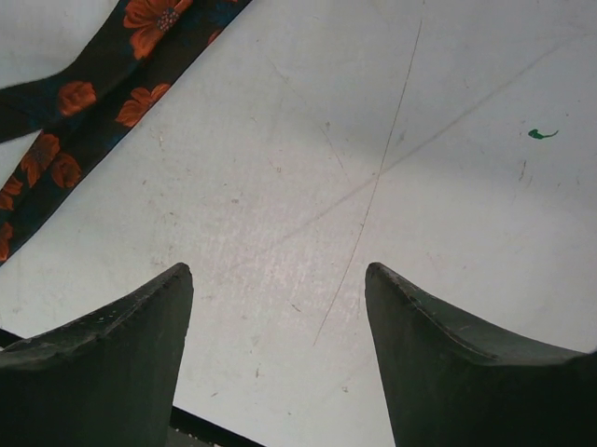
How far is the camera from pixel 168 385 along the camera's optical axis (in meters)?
0.12

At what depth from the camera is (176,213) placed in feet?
0.81

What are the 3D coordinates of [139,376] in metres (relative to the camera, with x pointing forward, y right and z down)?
(0.093, -0.038, 0.036)

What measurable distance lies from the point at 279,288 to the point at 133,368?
6.34 inches

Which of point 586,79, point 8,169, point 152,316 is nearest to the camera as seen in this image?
point 152,316

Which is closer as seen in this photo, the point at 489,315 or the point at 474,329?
the point at 474,329

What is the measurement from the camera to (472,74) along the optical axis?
19.8 centimetres

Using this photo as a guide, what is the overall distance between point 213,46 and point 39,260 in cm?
19.8

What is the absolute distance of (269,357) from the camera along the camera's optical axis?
263 mm

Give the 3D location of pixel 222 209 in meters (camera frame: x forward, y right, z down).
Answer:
(0.242, -0.046, -0.008)

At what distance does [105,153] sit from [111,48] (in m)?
0.06

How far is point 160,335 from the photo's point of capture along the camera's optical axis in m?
0.11

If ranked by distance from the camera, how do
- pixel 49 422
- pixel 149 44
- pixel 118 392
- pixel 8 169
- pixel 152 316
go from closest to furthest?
1. pixel 49 422
2. pixel 118 392
3. pixel 152 316
4. pixel 149 44
5. pixel 8 169

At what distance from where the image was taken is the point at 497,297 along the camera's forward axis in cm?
22.4

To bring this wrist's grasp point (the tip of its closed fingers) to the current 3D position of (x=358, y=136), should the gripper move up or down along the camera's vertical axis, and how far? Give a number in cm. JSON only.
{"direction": "up", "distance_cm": 6.4}

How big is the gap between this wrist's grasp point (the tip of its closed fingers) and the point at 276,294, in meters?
0.10

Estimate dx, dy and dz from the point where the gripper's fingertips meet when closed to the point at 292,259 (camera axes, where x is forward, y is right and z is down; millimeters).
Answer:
(92, 4, 3)

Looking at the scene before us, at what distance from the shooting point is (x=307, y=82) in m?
0.21

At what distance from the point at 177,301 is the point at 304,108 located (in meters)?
0.13

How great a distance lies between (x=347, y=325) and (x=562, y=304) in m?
0.12

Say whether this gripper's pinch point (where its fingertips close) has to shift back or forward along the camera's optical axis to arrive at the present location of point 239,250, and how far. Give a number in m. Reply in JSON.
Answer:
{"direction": "forward", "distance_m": 0.098}

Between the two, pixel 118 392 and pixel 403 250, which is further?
pixel 403 250

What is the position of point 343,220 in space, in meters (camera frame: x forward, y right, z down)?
(0.229, 0.025, -0.002)

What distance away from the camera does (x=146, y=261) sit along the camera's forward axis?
0.860 ft

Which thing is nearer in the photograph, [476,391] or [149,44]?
[476,391]

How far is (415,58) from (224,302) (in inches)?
7.07

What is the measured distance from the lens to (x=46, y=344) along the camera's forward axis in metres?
0.08
